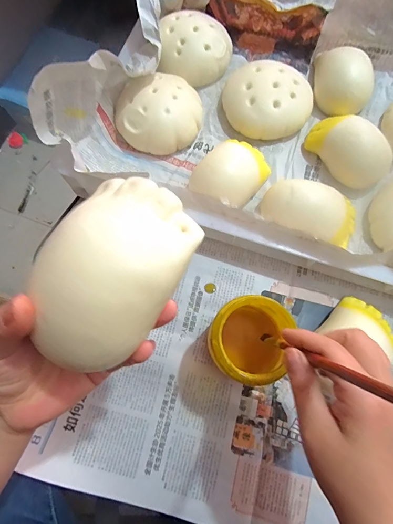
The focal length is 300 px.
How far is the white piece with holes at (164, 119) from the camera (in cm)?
42.5
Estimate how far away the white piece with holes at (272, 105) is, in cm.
43.6
